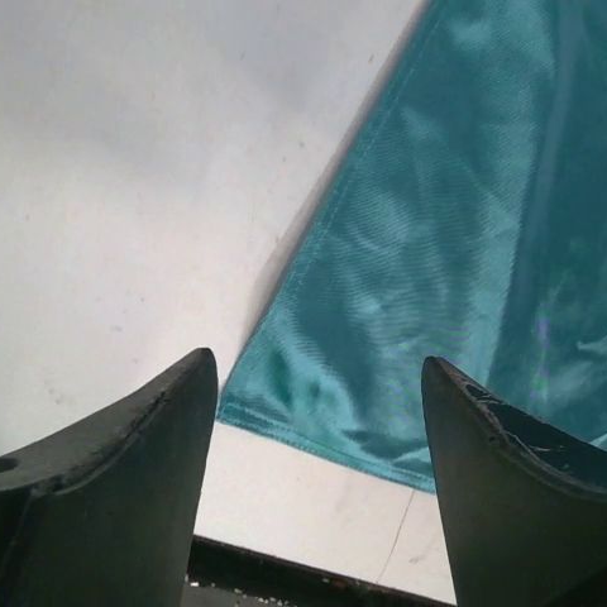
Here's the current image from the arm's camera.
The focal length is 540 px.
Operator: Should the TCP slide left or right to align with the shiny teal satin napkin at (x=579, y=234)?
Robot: right
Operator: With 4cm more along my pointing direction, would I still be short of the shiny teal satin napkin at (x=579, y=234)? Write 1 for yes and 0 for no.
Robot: 1
